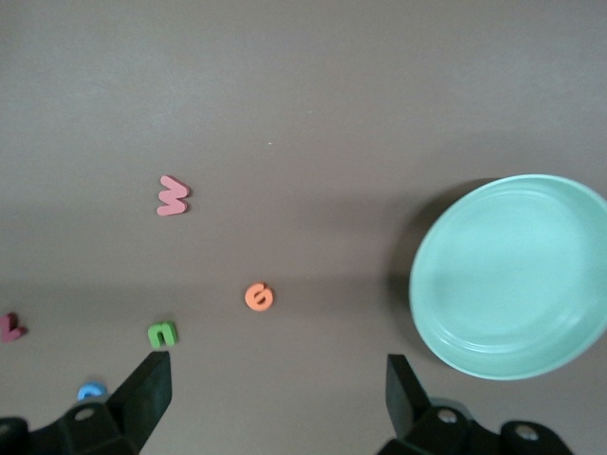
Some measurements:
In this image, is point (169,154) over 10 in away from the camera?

Yes.

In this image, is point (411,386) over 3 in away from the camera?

Yes.

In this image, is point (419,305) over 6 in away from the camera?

Yes.

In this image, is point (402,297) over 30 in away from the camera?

No.

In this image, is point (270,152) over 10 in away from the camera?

Yes.

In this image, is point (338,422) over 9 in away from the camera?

Yes.

